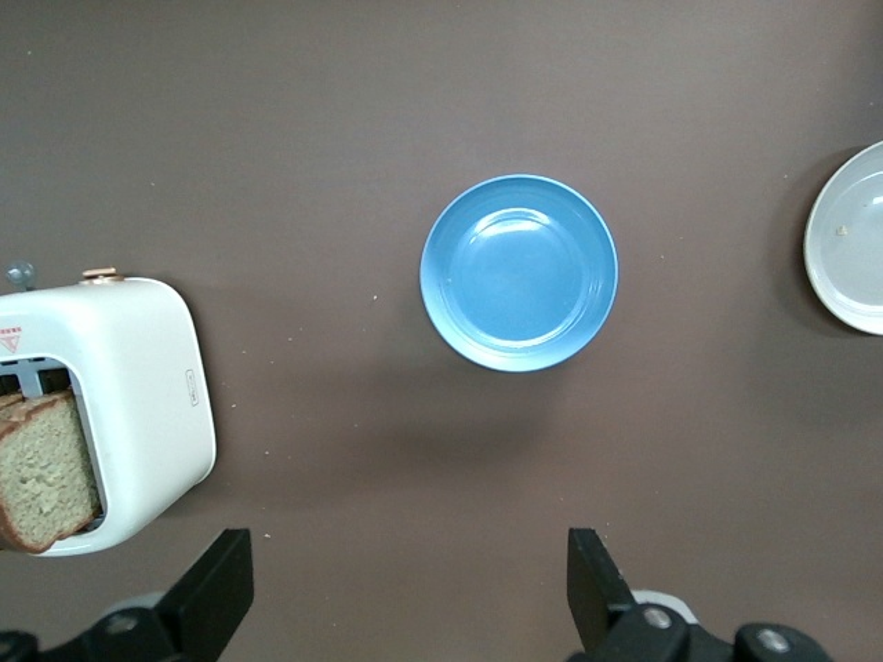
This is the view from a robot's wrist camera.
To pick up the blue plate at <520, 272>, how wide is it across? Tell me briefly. Just about 19.9 centimetres.
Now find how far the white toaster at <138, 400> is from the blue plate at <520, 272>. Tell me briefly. About 37.5 centimetres, straight-line.
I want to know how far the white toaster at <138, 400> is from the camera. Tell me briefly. Roughly 45.4 centimetres from the viewpoint.
